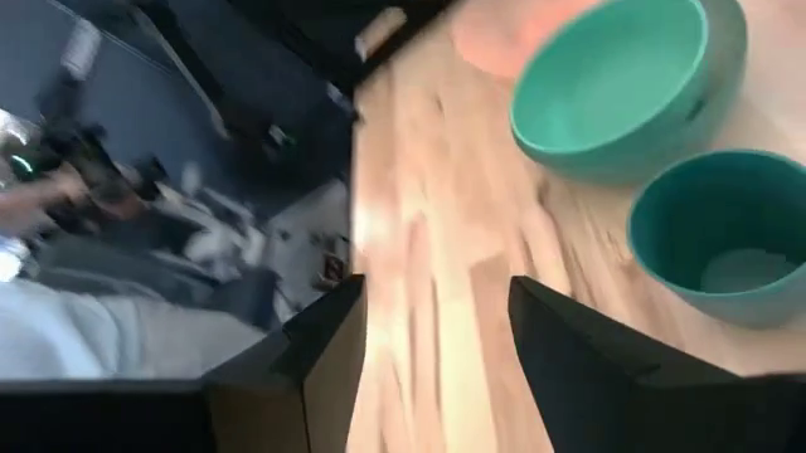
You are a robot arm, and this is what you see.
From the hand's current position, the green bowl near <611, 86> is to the right.
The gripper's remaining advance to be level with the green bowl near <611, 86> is 28.2 centimetres.
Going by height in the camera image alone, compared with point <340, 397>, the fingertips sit higher.
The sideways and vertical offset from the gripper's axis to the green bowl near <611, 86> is 17.2 centimetres right and 4.7 centimetres up.
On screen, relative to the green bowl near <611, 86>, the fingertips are lower.
